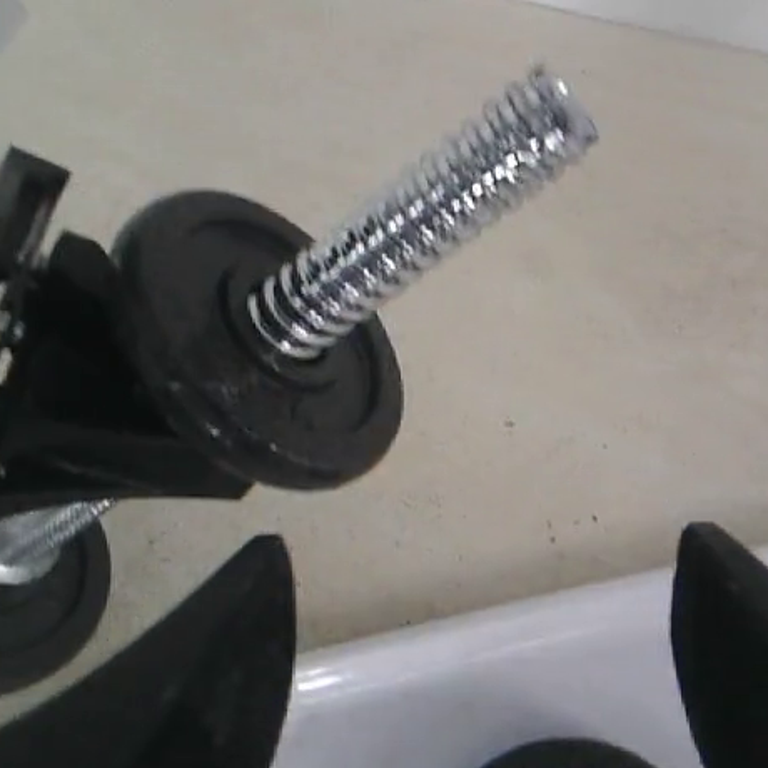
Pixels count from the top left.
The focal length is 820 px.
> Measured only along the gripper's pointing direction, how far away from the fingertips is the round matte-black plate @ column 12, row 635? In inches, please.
Approximately 5.1 inches.
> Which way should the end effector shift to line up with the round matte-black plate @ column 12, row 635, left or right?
Left.
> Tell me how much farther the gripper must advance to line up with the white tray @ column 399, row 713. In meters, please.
Approximately 0.127 meters.
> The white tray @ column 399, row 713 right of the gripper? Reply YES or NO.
NO.
